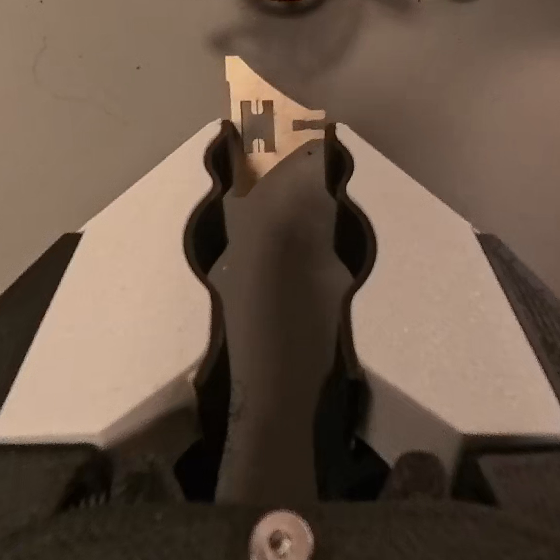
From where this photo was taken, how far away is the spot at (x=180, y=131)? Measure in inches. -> 7 inches
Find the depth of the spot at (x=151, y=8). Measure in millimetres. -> 175 millimetres
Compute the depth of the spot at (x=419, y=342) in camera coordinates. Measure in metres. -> 0.08 metres
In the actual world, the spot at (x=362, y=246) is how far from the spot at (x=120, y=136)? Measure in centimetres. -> 10 centimetres
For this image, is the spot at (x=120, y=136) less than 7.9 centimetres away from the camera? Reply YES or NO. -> NO
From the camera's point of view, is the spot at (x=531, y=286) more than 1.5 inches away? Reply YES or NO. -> YES
